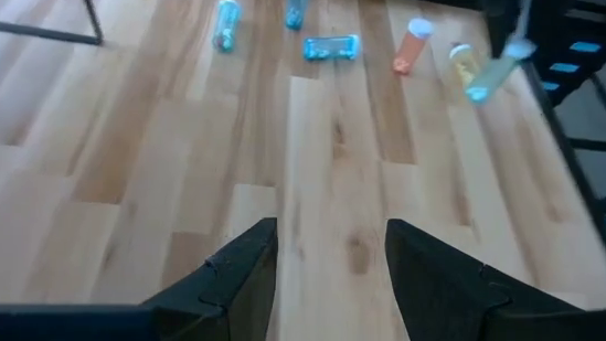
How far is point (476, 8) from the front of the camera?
1.773 feet

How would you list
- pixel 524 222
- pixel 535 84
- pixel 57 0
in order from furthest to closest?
pixel 535 84 > pixel 57 0 > pixel 524 222

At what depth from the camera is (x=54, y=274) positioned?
247mm

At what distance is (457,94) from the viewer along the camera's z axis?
429 millimetres

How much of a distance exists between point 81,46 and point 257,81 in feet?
0.598

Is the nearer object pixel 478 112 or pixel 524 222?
pixel 524 222

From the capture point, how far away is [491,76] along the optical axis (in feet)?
1.025

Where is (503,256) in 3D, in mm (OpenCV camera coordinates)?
(182, 78, 319)

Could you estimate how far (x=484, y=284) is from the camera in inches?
2.61

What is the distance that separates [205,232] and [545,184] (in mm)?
349

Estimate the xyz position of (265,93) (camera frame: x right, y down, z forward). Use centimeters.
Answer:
(-3.9, -8.0, 37.4)

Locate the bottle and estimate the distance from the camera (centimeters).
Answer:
(495, 74), 30.9 centimeters

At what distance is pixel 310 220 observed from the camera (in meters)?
0.305

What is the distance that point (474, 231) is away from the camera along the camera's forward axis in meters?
0.328

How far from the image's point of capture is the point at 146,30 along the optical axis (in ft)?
1.292

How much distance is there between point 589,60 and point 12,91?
80.9cm

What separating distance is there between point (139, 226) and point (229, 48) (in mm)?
222

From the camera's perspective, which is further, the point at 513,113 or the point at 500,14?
the point at 513,113
